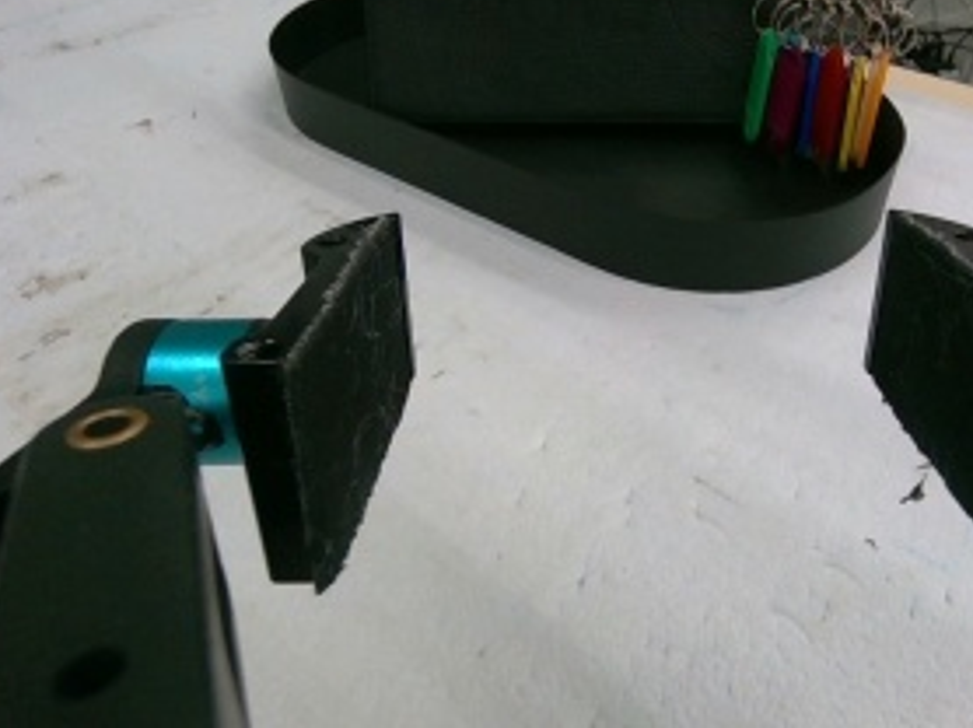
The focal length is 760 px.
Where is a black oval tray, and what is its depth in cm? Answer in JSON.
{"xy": [726, 239], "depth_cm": 24.7}
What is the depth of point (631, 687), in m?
0.164
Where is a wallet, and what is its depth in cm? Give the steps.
Pixel: (558, 8)
Edge pixels: (365, 8), (750, 8)
Apparent size = 750 - 365 = 385 px
Real size ≈ 16.5 cm
Distance = focal length · real size / apparent size = 760 · 16.5 / 385 = 32.6 cm
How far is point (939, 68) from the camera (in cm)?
185.1
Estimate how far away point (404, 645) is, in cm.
17.0
